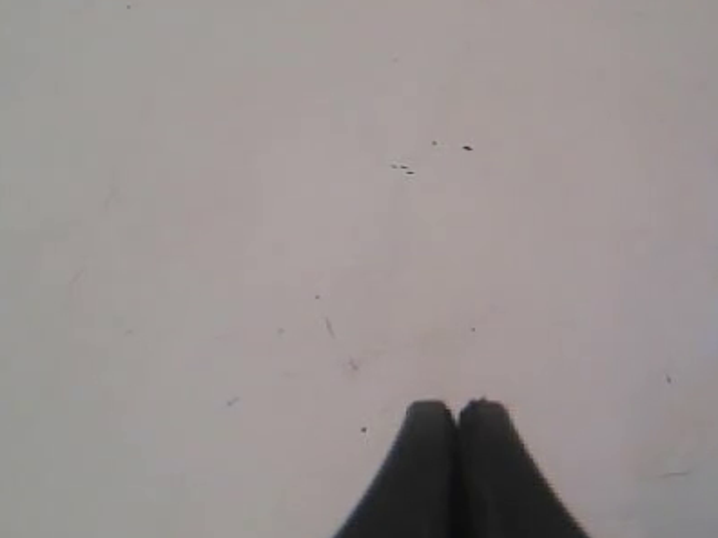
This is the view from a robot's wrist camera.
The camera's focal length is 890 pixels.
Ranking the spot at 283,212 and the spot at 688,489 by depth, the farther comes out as the spot at 283,212.
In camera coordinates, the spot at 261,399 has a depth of 0.266 m.
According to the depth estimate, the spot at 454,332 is 0.268 m from the camera.
